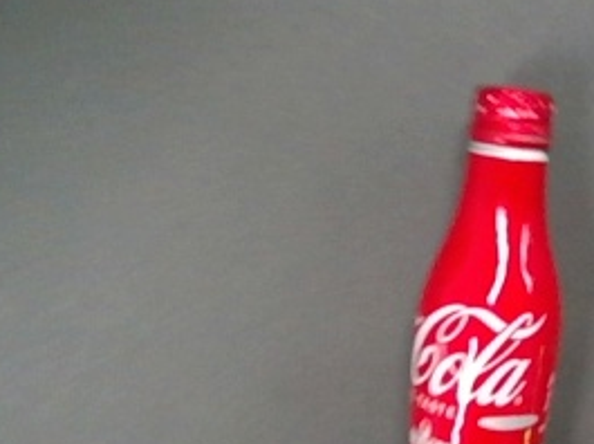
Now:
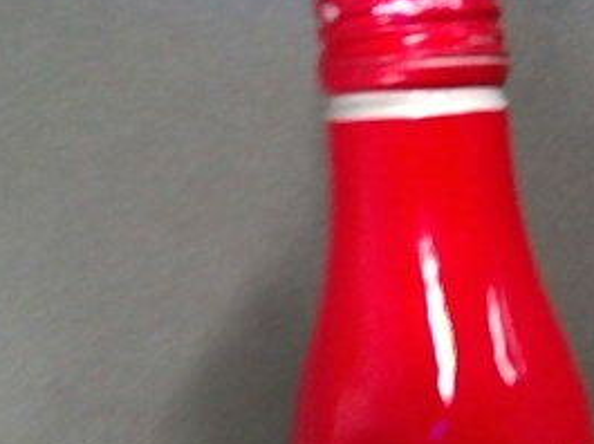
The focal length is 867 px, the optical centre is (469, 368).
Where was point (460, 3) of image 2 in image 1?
[535, 116]
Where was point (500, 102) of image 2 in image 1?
[544, 158]
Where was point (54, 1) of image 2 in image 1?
[353, 72]
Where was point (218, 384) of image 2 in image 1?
[387, 263]
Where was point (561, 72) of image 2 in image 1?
[579, 143]
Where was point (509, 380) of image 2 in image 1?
[528, 270]
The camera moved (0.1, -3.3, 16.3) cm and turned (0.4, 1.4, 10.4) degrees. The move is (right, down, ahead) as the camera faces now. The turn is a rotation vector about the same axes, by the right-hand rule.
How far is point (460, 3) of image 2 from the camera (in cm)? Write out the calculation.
In image 1: (535, 116)
Lens distortion: small
Corrected for the turn = (535, 116) rotated by (-0.4, -1.4, -10.4) degrees = (468, 117)
Shift in y = 117 - 3 = 114 px
Pixels from centre = 117 - 368 = -251 px
Depth = (focal length · move down - pixels from centre · move ahead) / shift = (867 · (-3.3) - (-251) · 16.3) / 114 = (-2861.1 - (-4091.3)) / 114 = 1230.2 / 114 = 10.8 cm
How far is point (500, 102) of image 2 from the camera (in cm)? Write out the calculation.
In image 1: (544, 158)
Lens distortion: small
Corrected for the turn = (544, 158) rotated by (-0.4, -1.4, -10.4) degrees = (484, 156)
Shift in y = 156 - 102 = 54 px
Pixels from centre = 156 - 368 = -212 px
Depth = (focal length · move down - pixels from centre · move ahead) / shift = (867 · (-3.3) - (-212) · 16.3) / 54 = (-2861.1 - (-3455.6)) / 54 = 594.5 / 54 = 11.0 cm
